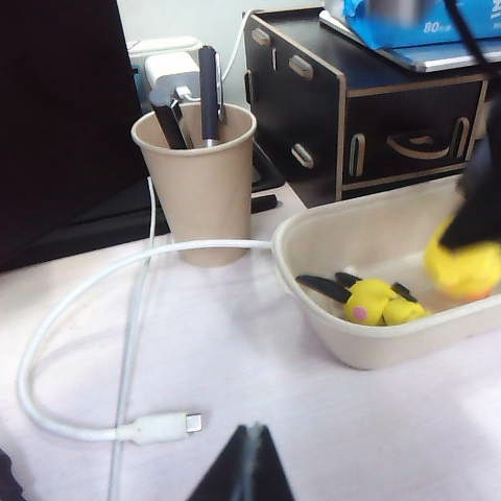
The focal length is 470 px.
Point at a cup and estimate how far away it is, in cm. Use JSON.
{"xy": [203, 183], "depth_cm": 28.0}
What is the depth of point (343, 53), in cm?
32.9
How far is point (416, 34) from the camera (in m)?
0.312
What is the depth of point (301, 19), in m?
0.406
